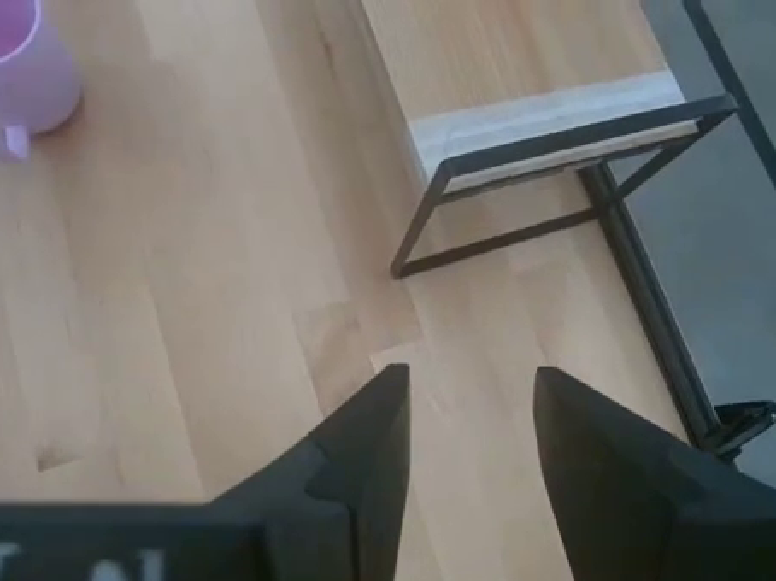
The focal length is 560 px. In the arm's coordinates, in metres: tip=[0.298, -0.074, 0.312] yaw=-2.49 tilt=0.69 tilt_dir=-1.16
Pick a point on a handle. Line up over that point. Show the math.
Handle: pixel (7, 139)
Spot straight below the gripper: (359, 460)
Offset right in the image ≈ -0.261 m
Offset up in the image ≈ 0.215 m
Image right, in the arm's axes = (cos(yaw), sin(yaw)) = (cos(-2.49), sin(-2.49)) = (-0.795, -0.606)
Image up, in the arm's axes = (-sin(yaw), cos(yaw)) = (0.606, -0.795)
Move = offset right × image right + offset up × image up = -0.261 × (-0.795, -0.606) + 0.215 × (0.606, -0.795) = (0.338, -0.013) m
Goal = tip + move = (0.298, -0.074) + (0.338, -0.013) = (0.636, -0.087) m
Distance to move = √(0.338² + (-0.013)²) = 0.338 m
Lined up before the move (within 0.02 m)? 0.338 ≥ 0.02, so no
